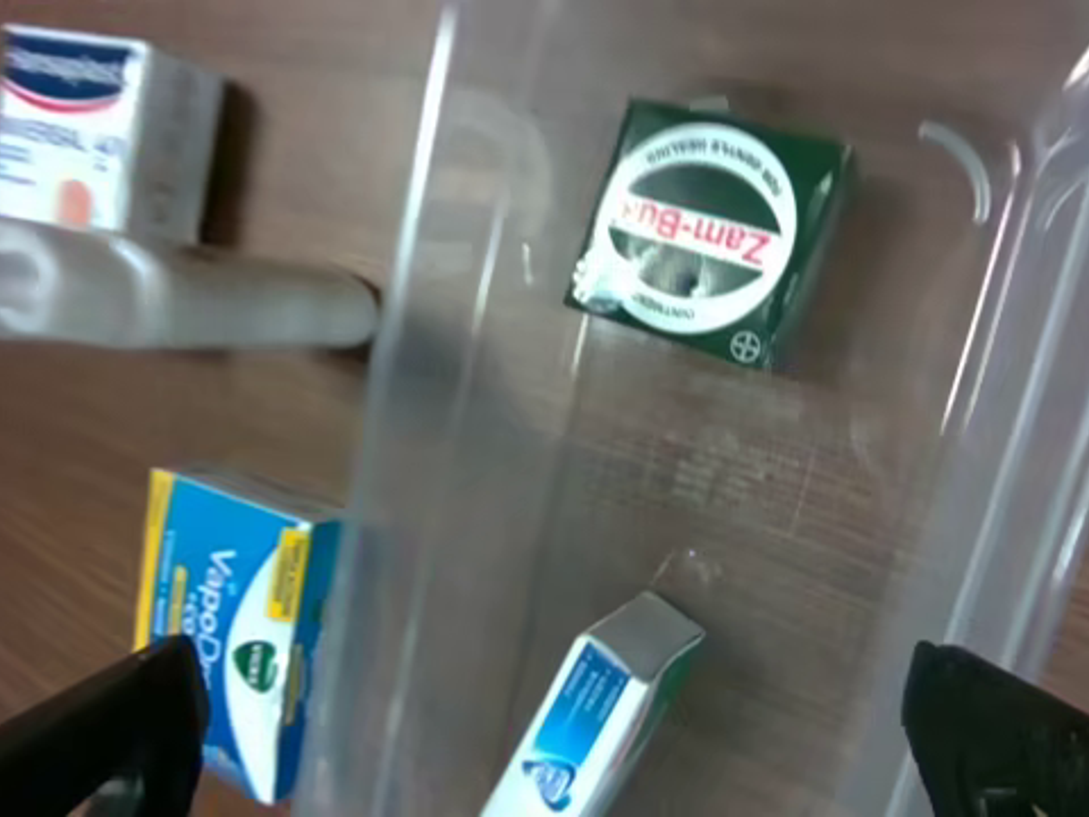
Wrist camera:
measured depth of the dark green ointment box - 19.6 centimetres
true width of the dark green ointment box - 6.3 centimetres
